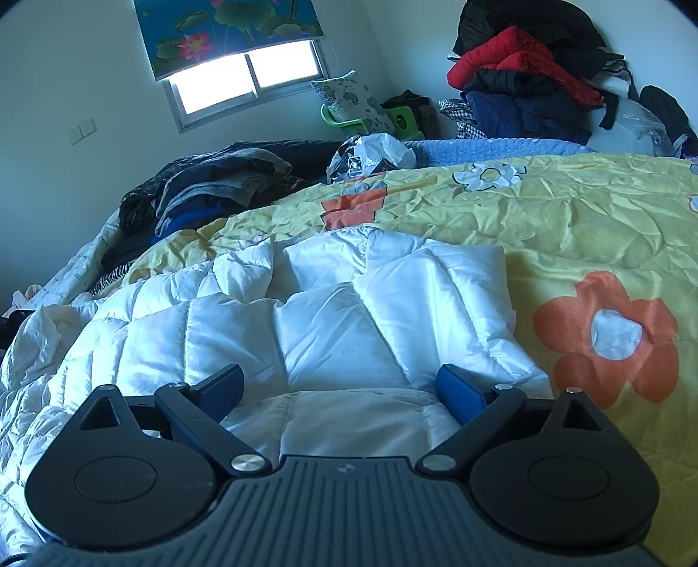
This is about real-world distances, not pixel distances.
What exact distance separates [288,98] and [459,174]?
6.423 ft

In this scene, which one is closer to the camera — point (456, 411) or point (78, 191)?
point (456, 411)

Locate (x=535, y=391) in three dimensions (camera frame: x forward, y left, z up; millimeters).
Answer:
(100, -69, -36)

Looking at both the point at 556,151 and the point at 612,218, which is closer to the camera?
the point at 612,218

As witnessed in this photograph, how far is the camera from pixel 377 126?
1789 mm

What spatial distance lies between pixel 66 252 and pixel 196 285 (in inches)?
75.41

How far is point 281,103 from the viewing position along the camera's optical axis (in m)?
1.870

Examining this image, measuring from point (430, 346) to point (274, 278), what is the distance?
5.33 inches

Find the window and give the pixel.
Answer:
(244, 79)

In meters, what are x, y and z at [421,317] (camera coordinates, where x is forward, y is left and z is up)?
(0.167, -0.040, -0.013)

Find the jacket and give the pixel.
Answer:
(306, 332)

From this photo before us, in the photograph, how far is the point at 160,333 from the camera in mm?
185

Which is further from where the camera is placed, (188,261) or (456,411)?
(188,261)

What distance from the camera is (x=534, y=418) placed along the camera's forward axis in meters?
0.075

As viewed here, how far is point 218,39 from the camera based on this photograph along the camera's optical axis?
58.39 inches

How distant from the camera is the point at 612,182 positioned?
0.861 ft

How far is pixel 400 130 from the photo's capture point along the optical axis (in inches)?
74.76

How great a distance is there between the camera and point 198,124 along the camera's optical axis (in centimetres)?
164.2

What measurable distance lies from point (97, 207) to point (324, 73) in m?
1.768
